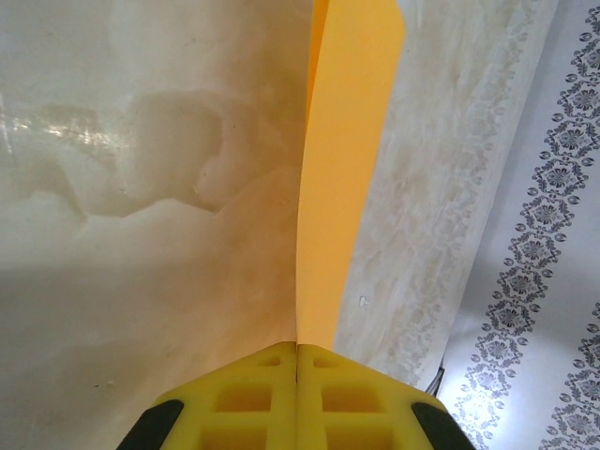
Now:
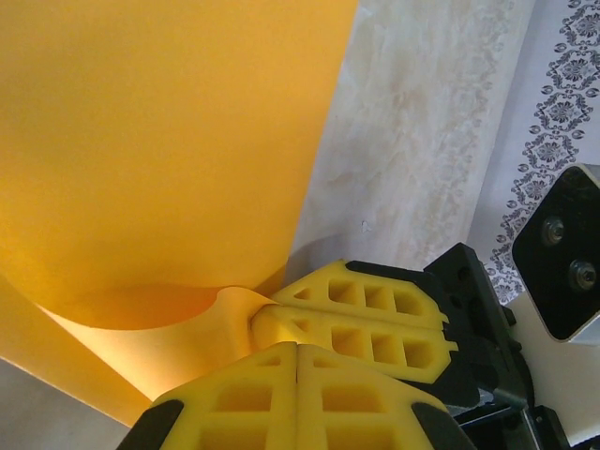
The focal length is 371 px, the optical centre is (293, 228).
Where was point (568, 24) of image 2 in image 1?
[565, 97]
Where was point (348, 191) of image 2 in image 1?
[349, 273]
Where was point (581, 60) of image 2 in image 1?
[577, 131]
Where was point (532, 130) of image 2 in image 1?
[529, 192]
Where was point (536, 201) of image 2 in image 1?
[532, 260]
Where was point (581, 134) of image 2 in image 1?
[577, 200]
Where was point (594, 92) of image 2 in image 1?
[590, 161]
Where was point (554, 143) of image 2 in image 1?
[551, 207]
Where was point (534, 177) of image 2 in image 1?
[531, 237]
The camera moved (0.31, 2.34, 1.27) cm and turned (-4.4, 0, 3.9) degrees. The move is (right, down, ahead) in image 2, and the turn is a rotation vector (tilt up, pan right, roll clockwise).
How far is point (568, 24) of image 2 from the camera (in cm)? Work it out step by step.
Same point in image 1: (565, 97)
Lens distortion: small
Corrected for the turn = (565, 97) rotated by (4.4, 0, -3.9) degrees = (563, 45)
Shift in y = 45 - 24 = 21 px
Pixels from centre = 45 - 228 = -183 px
Depth = (focal length * move down - pixels from centre * move ahead) / shift = (371 * 2.34 - (-183) * 1.27) / 21 = (868.14 - (-232.41)) / 21 = 1100.55 / 21 = 52.4 cm
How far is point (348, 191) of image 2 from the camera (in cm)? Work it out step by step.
Same point in image 1: (349, 273)
Lens distortion: small
Corrected for the turn = (349, 273) rotated by (4.4, 0, -3.9) degrees = (351, 240)
Shift in y = 240 - 191 = 49 px
Pixels from centre = 240 - 228 = 12 px
Depth = (focal length * move down - pixels from centre * move ahead) / shift = (371 * 2.34 - 12 * 1.27) / 49 = (868.14 - 15.24) / 49 = 852.9 / 49 = 17.4 cm
